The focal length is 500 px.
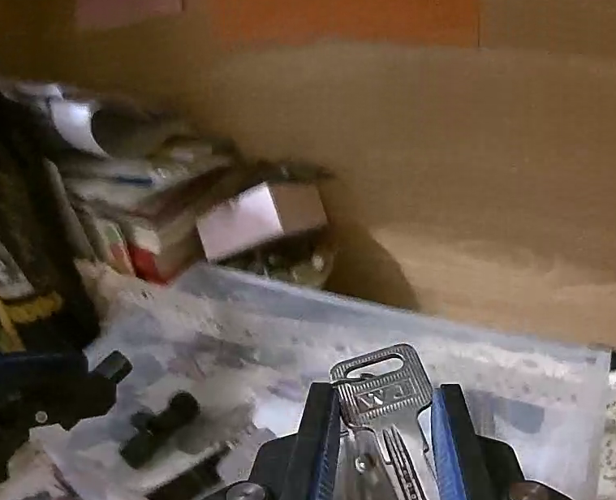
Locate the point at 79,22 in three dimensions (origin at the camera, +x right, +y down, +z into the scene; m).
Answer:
(-0.238, -0.230, 0.436)

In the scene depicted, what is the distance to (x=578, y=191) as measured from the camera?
300 mm

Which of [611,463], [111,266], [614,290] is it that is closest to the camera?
[611,463]

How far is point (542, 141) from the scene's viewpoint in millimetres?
298

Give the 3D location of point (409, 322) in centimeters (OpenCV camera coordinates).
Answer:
(5.6, 4.0, 27.0)

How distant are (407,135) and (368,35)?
77 millimetres

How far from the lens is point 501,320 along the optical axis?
14.60 inches

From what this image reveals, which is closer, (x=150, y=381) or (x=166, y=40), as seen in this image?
(x=150, y=381)

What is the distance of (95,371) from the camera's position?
205 mm

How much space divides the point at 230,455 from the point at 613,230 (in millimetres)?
290

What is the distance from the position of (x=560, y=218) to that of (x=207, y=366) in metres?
0.270

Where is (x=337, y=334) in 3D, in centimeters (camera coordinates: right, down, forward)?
(1.9, 5.6, 33.1)

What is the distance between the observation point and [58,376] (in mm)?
191

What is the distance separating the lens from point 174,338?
365mm

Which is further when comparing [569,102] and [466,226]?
[466,226]

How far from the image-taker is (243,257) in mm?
372

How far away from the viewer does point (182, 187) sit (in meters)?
0.353

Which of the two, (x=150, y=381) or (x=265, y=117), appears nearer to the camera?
(x=150, y=381)

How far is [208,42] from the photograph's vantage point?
38.3 centimetres

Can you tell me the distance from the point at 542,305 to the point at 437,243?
0.095 meters

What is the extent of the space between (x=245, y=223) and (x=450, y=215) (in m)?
0.148

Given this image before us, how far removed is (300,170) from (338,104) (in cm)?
5.7

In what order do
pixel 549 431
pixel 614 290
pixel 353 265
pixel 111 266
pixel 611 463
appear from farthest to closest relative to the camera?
1. pixel 353 265
2. pixel 111 266
3. pixel 614 290
4. pixel 549 431
5. pixel 611 463
